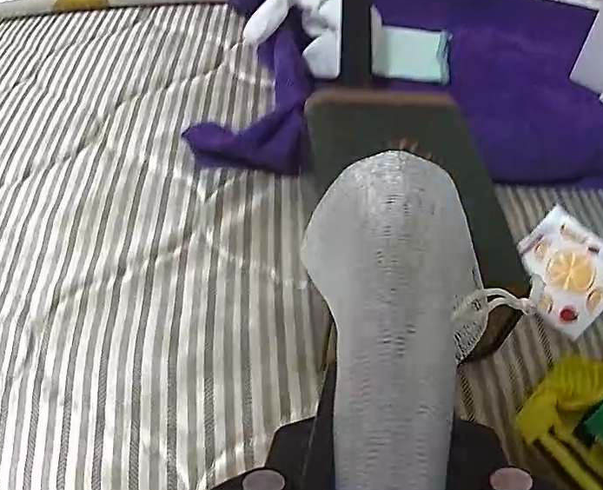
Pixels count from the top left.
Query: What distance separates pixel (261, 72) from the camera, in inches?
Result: 14.4 inches
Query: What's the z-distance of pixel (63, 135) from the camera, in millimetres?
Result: 318 millimetres
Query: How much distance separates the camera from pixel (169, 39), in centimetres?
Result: 39.1 centimetres
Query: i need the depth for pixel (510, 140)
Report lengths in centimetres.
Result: 28.3 centimetres
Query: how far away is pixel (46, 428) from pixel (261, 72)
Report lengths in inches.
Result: 10.6 inches
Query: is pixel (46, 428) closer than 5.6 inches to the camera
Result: No
